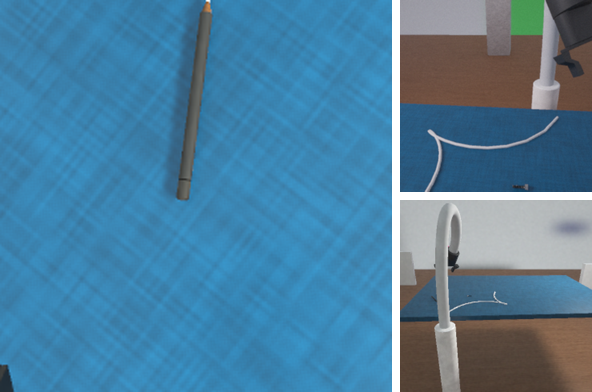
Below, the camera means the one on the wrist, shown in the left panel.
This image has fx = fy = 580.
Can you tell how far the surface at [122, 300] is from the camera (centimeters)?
Maybe 32.5 centimeters.
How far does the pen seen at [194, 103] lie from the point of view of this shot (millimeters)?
That's 325 millimeters.
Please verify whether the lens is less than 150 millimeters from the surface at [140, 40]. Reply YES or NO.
NO
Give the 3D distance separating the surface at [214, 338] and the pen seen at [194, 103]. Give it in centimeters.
12.9 centimeters or so.
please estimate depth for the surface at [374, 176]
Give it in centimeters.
31.2 centimeters.
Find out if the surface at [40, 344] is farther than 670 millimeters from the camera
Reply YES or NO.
NO
